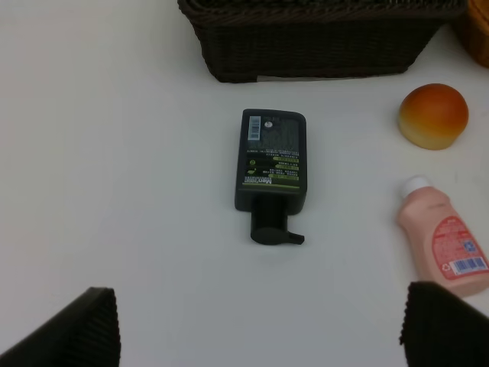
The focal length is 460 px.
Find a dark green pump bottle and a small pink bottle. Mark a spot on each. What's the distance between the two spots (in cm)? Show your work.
Dark green pump bottle: pixel (271, 165), depth ≈ 41.7 cm
Small pink bottle: pixel (445, 240), depth ≈ 38.5 cm
Gap in the image plane ≈ 15.5 cm
Depth gap = 41.7 - 38.5 = 3.2 cm
Distance = √(gap in the image plane² + depth gap²) = √(15.5² + 3.2²) = 15.8 cm
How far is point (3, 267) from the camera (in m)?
0.384
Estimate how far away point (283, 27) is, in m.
0.460
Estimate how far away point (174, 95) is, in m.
0.509
